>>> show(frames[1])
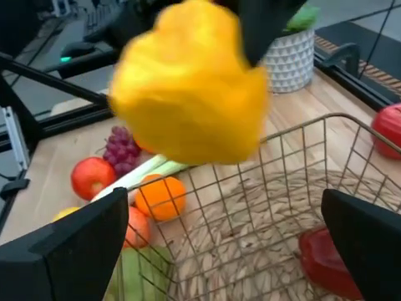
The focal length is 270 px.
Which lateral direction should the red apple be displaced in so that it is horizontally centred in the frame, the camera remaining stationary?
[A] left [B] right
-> B
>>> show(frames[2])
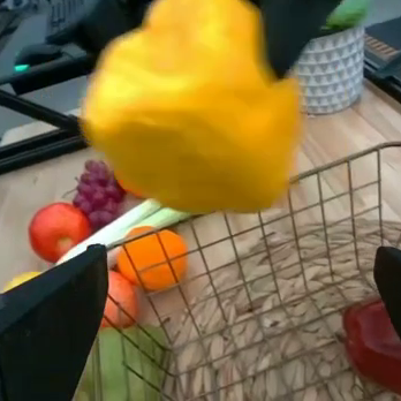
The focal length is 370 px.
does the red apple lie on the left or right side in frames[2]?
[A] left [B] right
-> A
